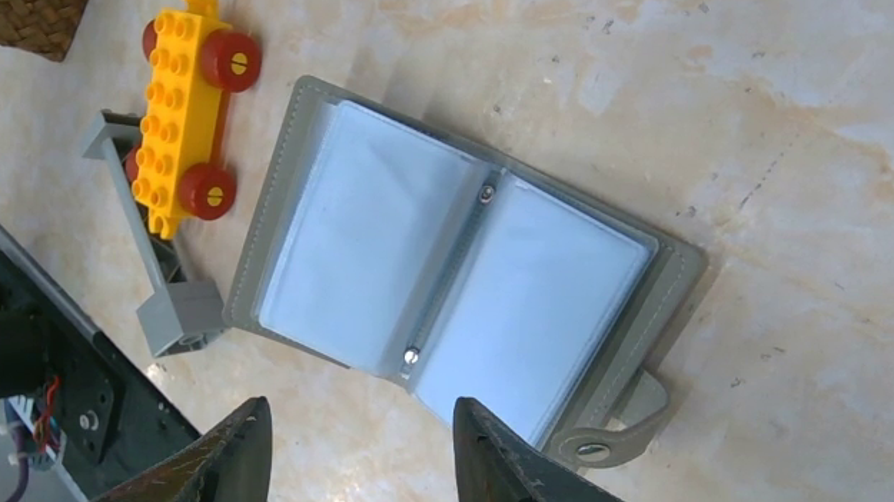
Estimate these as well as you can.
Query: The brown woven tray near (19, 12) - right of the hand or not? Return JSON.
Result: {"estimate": false}
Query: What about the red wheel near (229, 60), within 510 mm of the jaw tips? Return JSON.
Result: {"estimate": true}
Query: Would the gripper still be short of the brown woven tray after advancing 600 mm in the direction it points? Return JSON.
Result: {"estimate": false}
